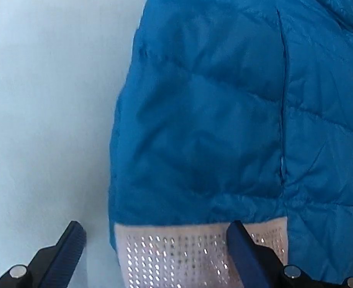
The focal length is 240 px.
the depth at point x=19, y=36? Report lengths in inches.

4.6 inches

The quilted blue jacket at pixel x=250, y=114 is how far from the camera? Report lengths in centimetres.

13.1 centimetres

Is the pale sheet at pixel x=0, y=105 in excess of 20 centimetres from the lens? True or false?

False

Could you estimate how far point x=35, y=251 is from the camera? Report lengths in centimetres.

9.6 centimetres

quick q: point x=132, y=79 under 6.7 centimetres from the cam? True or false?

False

